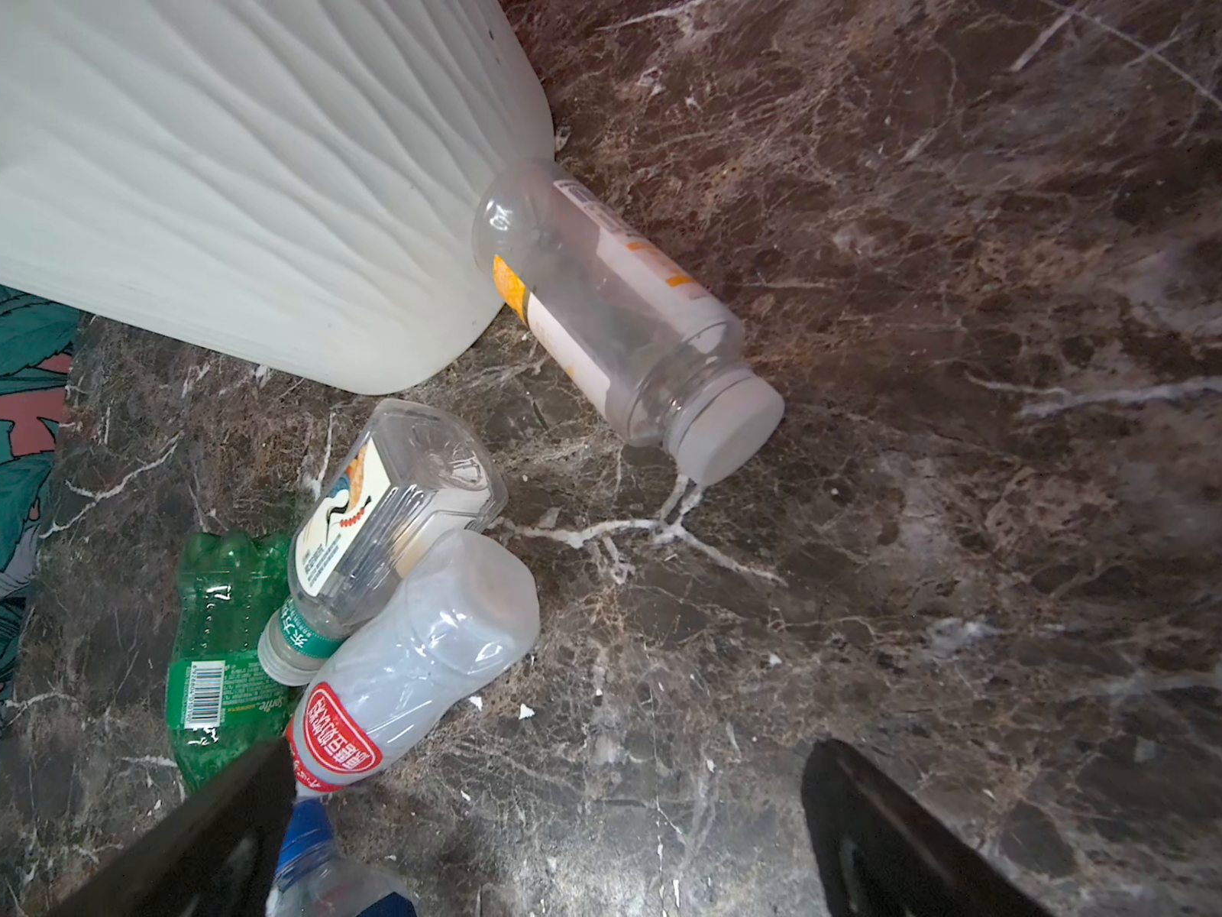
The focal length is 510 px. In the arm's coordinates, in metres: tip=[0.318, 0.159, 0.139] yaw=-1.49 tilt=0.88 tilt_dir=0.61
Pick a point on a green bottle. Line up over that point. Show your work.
Green bottle: at (227, 708)
Spot straight below the gripper: (708, 691)
Gap right in the image ~ -0.241 m
Gap up in the image ~ -0.015 m
Image right, in the arm's axes = (cos(yaw), sin(yaw)) = (cos(-1.49), sin(-1.49)) = (0.081, -0.997)
Image up, in the arm's axes = (-sin(yaw), cos(yaw)) = (0.997, 0.081)
Move = gap right * image right + gap up * image up = -0.241 * (0.081, -0.997) + (-0.015) * (0.997, 0.081) = (-0.034, 0.239) m
New position = tip + move = (0.318, 0.159) + (-0.034, 0.239) = (0.284, 0.398) m
Length of the move = sqrt((-0.034)**2 + 0.239**2) = 0.241 m
Lined up to begin with (within 0.02 m)? 0.241 >= 0.02, so no
